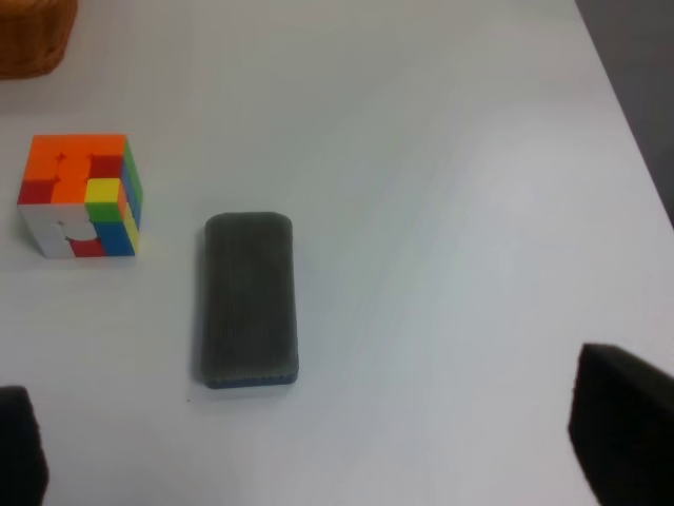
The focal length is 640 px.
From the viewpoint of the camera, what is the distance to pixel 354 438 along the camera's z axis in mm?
309

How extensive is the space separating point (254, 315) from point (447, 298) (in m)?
0.108

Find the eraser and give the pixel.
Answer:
(249,297)

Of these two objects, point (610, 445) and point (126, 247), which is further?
point (126, 247)

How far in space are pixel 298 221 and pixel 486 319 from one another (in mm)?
122

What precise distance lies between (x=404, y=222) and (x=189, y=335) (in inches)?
5.59

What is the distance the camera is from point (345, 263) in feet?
1.196

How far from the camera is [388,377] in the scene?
1.074 ft

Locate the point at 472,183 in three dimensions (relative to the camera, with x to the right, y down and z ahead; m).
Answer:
(0.082, -0.046, 0.405)

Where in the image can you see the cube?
[82, 194]

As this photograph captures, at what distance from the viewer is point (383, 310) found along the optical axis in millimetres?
349

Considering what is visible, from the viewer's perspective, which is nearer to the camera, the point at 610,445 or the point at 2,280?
the point at 610,445

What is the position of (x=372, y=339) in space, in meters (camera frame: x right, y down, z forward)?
(0.016, 0.044, 0.338)

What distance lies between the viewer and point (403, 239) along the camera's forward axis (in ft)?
1.236

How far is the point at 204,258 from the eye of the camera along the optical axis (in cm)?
35.4

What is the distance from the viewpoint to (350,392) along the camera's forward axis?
0.322m

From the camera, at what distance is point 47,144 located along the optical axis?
13.33 inches

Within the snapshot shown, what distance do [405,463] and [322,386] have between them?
55mm
